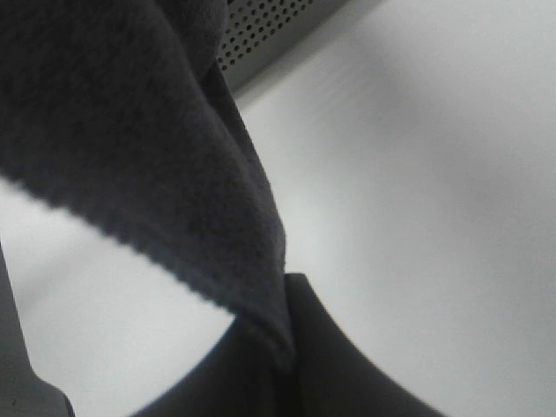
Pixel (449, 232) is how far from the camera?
306 mm
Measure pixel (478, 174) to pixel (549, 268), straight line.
82 mm
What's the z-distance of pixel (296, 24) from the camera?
459 mm
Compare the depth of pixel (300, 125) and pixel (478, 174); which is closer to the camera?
Pixel (478, 174)
